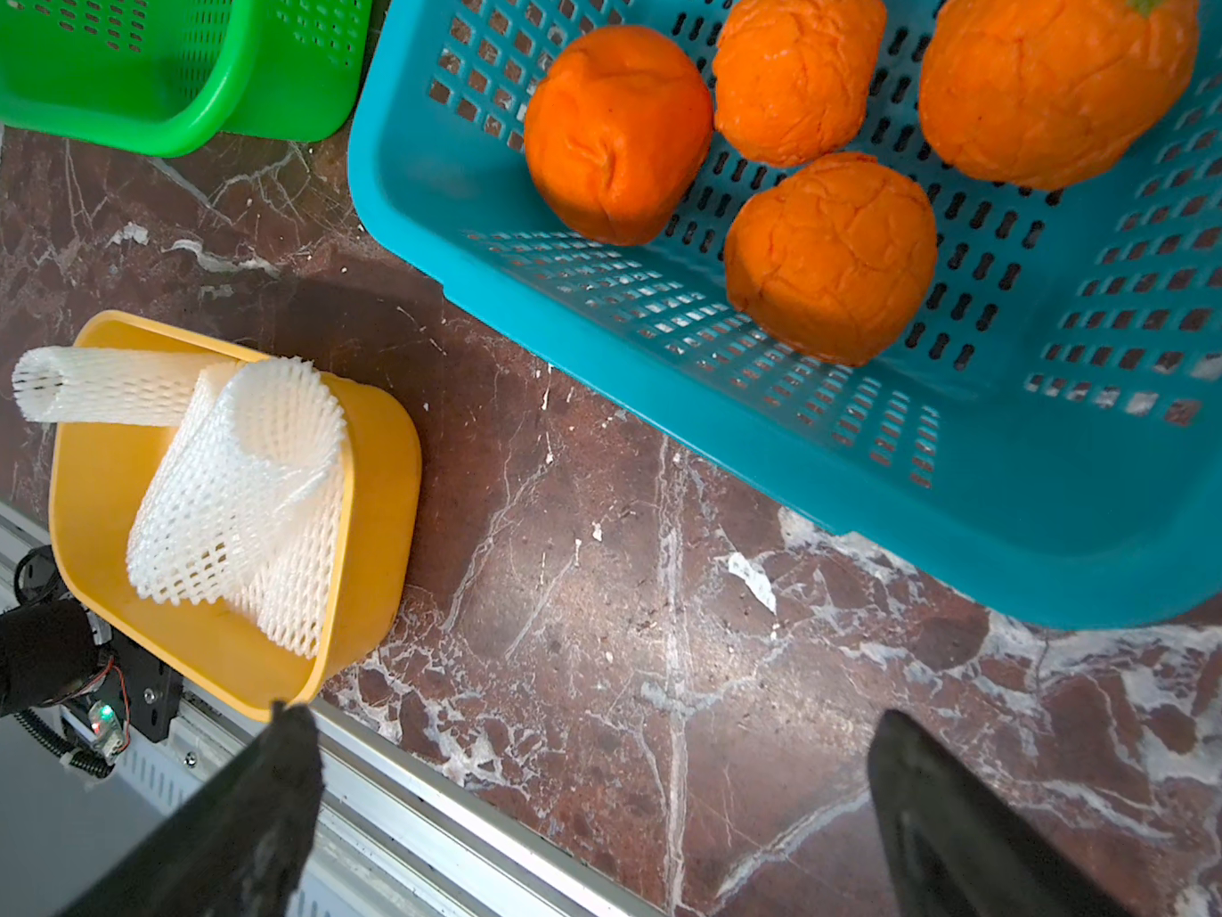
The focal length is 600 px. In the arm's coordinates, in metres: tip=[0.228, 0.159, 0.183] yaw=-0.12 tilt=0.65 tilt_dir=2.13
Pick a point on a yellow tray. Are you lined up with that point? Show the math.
Yellow tray: at (217, 647)
Where the gripper would land if it went straight down: (771, 530)
Offset right in the picture: about -0.282 m
Offset up in the picture: about -0.074 m
Picture right, in the arm's axes = (cos(yaw), sin(yaw)) = (cos(-0.12), sin(-0.12)) = (0.993, -0.120)
Picture up, in the arm's axes = (-sin(yaw), cos(yaw)) = (0.120, 0.993)
Move = offset right * picture right + offset up * picture up = -0.282 * (0.993, -0.120) + (-0.074) * (0.120, 0.993) = (-0.289, -0.040) m
New position = tip + move = (0.228, 0.159) + (-0.289, -0.040) = (-0.061, 0.119) m
Distance to move = sqrt((-0.289)^2 + (-0.040)^2) = 0.292 m
Lined up (within 0.02 m)? 0.292 >= 0.02, so no
